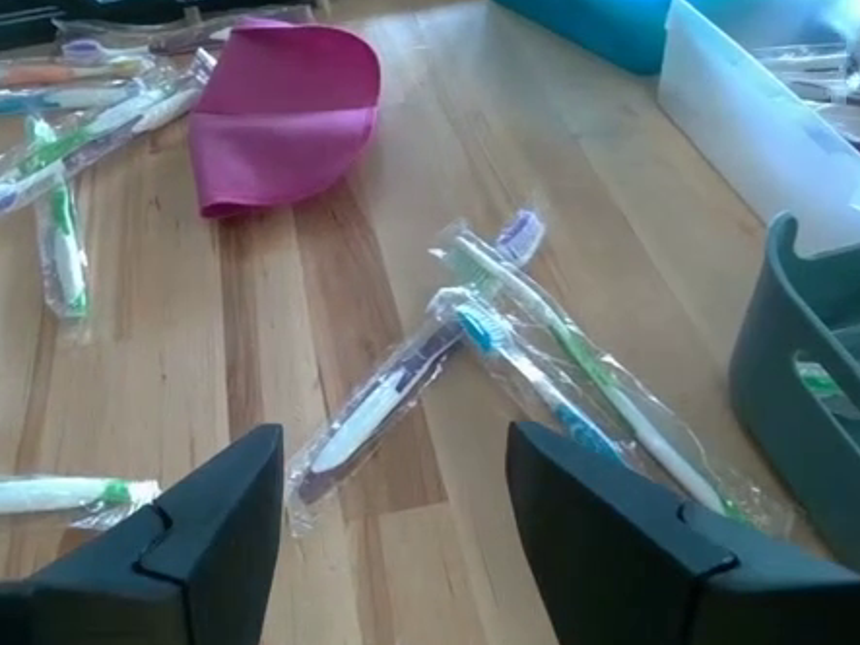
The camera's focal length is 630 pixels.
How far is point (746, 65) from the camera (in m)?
0.308
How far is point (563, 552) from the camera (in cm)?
8.4
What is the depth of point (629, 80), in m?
0.416
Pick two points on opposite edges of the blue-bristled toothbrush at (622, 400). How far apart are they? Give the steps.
True size ≈ 16.9 cm
Edges: (453, 239), (739, 511)
Size in pixels = √((739 - 453)² + (511 - 239)²) = 395 px
